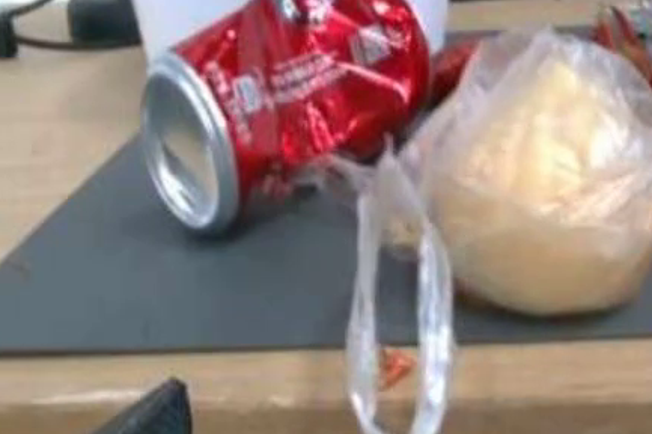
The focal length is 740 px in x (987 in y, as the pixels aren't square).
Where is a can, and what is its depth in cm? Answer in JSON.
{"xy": [310, 71], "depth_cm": 32.5}
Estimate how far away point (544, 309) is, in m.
0.240
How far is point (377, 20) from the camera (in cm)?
35.3
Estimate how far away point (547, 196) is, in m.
0.220
